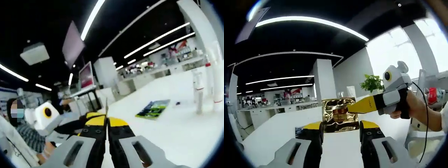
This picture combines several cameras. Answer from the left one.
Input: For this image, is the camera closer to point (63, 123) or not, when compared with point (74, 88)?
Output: Yes.
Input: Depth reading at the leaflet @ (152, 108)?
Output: Around 0.321 metres.
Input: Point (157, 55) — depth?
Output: Around 4.183 metres.
